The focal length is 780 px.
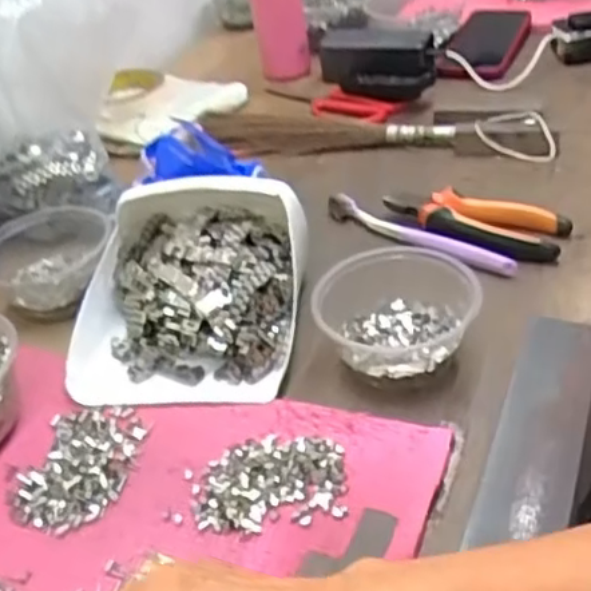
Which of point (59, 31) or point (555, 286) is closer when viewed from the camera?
point (555, 286)

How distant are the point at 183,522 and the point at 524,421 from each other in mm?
204

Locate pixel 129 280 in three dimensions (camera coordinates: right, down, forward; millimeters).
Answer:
(-121, -11, 573)

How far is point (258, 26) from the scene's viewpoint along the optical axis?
94.8cm

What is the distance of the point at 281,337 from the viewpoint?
53.8cm

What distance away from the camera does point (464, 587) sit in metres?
0.311

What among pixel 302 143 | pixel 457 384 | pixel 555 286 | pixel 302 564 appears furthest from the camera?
pixel 302 143

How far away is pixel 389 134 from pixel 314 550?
46.9cm

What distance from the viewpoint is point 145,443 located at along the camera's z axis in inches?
19.37

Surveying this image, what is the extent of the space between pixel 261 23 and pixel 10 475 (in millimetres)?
641

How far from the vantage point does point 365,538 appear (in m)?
0.414

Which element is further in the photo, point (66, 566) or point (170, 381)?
point (170, 381)

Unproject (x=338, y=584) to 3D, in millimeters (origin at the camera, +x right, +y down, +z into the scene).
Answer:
(18, 117, 323)

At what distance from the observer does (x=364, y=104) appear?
0.849m

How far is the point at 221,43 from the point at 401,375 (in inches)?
28.66

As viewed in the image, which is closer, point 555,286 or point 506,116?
point 555,286

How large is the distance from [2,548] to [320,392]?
0.210 meters

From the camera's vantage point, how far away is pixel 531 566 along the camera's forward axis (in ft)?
1.036

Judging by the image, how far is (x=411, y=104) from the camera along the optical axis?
837 mm

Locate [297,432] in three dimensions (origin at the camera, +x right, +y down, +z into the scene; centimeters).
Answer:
(0.1, 8.3, 48.0)

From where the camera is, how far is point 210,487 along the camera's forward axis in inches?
17.68

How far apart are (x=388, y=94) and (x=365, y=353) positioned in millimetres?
434

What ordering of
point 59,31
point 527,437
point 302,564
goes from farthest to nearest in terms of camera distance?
point 59,31 → point 527,437 → point 302,564
